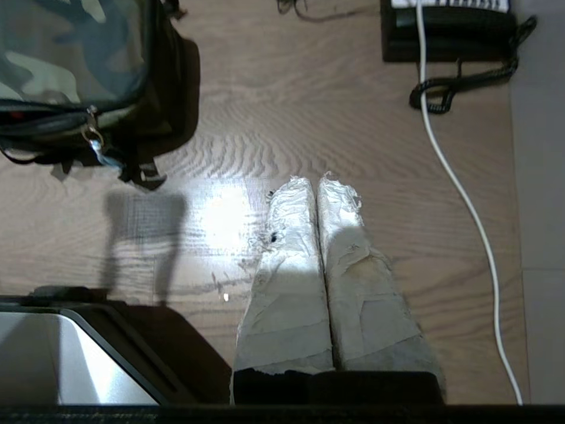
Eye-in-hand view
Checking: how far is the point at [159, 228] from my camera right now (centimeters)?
63.7
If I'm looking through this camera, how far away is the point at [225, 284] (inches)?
24.7
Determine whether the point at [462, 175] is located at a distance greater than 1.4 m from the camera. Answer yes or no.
No.
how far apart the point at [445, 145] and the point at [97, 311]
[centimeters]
57.7
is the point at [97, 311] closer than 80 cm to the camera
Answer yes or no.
Yes.
